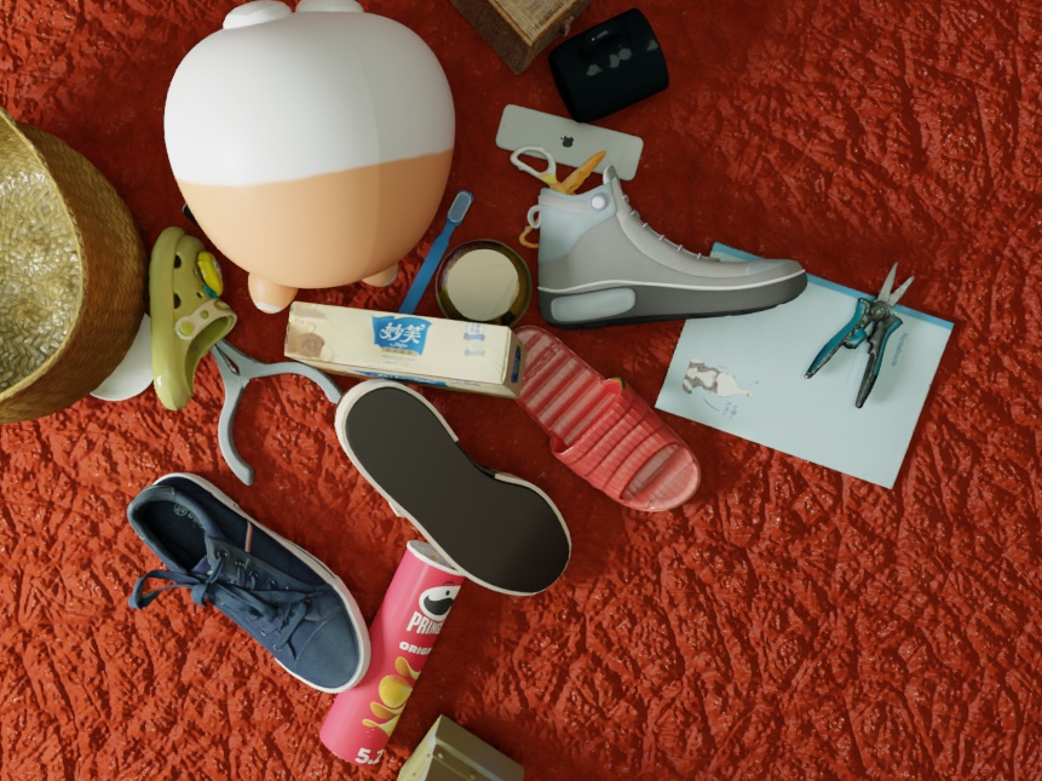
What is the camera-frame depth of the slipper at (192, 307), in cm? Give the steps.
Opposite edges: (174, 227), (182, 409)
Physical span across the view: about 18.1 cm
Span in pixels = sqrt((182 - 174)^2 + (409 - 227)^2) = 182 px
Focal length: about 1110 px
Distance from the camera = focal length * physical span / span in pixels = 1110 * 18.1 / 182 = 110.4 cm
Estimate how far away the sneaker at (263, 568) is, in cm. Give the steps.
Opposite edges: (128, 521), (366, 627)
Physical span across the view: about 25.7 cm
Span in pixels = sqrt((366 - 128)^2 + (627 - 521)^2) = 261 px
Distance from the camera = focal length * physical span / span in pixels = 1110 * 25.7 / 261 = 109.3 cm
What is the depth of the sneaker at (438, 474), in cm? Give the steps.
Opposite edges: (339, 402), (558, 577)
Physical span across the view: about 28.3 cm
Span in pixels = sqrt((558 - 339)^2 + (577 - 402)^2) = 280 px
Distance from the camera = focal length * physical span / span in pixels = 1110 * 28.3 / 280 = 112.2 cm
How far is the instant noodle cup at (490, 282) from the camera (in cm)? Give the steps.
Opposite edges: (436, 282), (532, 282)
Physical span across the view: about 9.5 cm
Span in pixels = 532 - 436 = 96 px
Distance from the camera = focal length * physical span / span in pixels = 1110 * 9.5 / 96 = 109.8 cm
